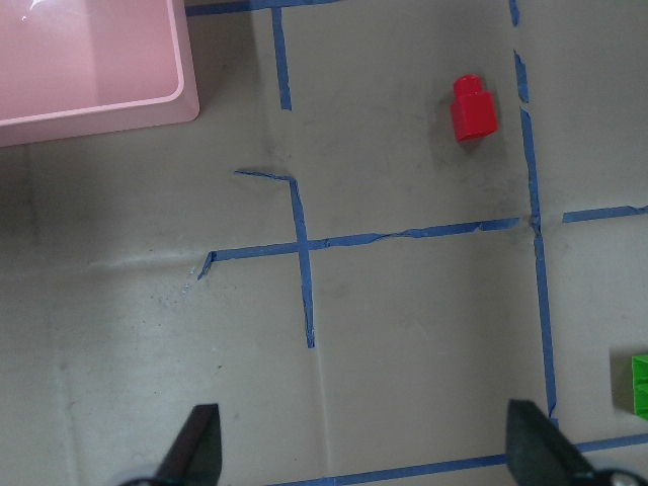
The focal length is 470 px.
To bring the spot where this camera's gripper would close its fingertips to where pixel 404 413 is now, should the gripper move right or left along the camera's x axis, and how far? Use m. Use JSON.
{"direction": "right", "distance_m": 0.068}

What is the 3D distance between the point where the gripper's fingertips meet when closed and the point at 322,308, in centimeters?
31.2

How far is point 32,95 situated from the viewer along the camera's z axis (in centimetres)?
44.9

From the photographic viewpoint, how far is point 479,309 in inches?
18.88

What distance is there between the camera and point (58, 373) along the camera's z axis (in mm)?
461

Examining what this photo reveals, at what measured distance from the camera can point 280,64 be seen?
0.461 m

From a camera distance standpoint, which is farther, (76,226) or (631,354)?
(631,354)

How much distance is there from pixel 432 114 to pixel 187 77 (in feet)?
0.774

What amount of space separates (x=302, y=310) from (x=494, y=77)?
0.994 ft

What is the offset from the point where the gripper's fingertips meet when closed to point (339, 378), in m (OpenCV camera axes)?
(0.002, 0.079, 0.315)

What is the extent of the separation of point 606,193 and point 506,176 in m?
0.107

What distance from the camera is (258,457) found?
47.4 cm

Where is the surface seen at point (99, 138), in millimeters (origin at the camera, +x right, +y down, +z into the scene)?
(-219, -102, 455)

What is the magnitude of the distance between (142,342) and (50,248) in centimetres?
12.8

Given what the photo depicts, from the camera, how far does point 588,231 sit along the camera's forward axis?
48.3 centimetres

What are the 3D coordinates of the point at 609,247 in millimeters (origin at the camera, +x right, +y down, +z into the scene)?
(291, 5, 484)

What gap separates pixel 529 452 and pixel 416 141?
0.379 meters

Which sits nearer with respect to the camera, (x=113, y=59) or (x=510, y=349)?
(x=113, y=59)

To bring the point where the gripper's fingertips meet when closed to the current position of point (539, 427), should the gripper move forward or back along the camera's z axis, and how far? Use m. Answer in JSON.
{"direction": "back", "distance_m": 0.035}

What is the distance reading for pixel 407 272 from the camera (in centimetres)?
47.5

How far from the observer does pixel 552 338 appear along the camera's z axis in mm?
484

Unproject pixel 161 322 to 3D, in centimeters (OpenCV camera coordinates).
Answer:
(-16.2, 7.8, 46.4)

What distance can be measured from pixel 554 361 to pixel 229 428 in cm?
33.8

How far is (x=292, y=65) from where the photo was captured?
18.19 inches
